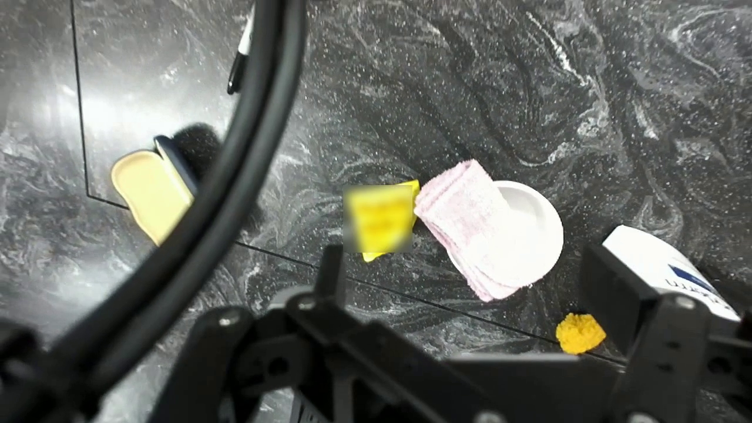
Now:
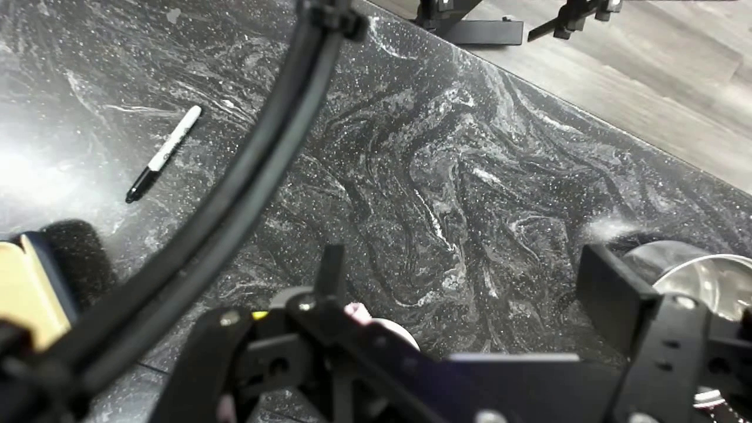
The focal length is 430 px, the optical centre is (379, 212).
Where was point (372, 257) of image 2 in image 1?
[483, 111]
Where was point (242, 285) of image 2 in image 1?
[349, 165]
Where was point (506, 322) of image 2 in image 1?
[673, 171]
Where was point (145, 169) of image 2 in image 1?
[237, 55]
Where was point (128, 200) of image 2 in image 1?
[229, 91]
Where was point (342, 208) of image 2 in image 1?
[441, 57]
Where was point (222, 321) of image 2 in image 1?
on the gripper
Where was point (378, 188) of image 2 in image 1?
[480, 21]
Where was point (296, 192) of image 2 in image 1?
[386, 49]
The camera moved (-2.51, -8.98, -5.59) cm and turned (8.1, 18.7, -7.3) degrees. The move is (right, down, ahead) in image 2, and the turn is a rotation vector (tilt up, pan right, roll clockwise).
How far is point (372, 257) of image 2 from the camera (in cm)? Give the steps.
Same point in image 1: (483, 111)
Lens distortion: small
Corrected for the turn = (483, 111) rotated by (-8.1, -18.7, 7.3) degrees = (348, 180)
Shift in y = 180 - 257 = -77 px
Pixels from centre = 180 - 212 = -32 px
Depth = (focal length * move down - pixels from centre * move ahead) / shift = (430 * (-8.98) - (-32) * (-5.59)) / (-77) = (-3861.4 - 178.88) / (-77) = -4040.28 / (-77) = 52.5 cm
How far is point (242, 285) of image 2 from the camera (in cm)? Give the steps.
Same point in image 1: (349, 165)
Lens distortion: small
Corrected for the turn = (349, 165) rotated by (-8.1, -18.7, 7.3) degrees = (203, 212)
Shift in y = 212 - 285 = -73 px
Pixels from centre = 212 - 212 = 0 px
Depth = (focal length * move down - pixels from centre * move ahead) / shift = (430 * (-8.98) - 0 * (-5.59)) / (-73) = (-3861.4 - 0) / (-73) = -3861.4 / (-73) = 52.9 cm
